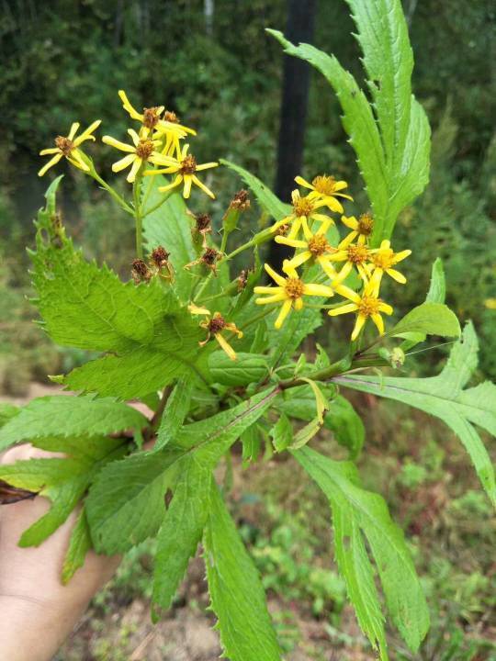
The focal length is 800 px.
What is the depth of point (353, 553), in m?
0.34
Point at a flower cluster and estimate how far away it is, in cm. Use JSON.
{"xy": [140, 149], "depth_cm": 30.2}
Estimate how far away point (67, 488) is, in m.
0.38
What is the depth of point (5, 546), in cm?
39.3
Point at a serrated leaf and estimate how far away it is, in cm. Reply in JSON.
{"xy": [197, 489], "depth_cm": 32.0}
